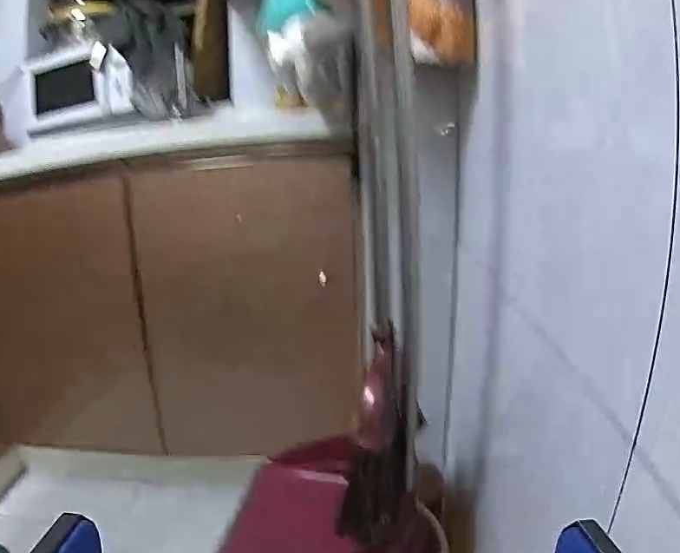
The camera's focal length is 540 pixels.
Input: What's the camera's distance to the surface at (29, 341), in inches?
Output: 42.3in.
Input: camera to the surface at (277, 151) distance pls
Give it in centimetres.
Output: 95.9cm.
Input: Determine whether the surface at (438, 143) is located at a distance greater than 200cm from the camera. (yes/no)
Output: No.
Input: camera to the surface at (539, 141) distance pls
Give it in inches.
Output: 15.4in.
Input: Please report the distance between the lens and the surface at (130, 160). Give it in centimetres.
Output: 97.3cm.
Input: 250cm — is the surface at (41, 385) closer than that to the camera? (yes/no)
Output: Yes.
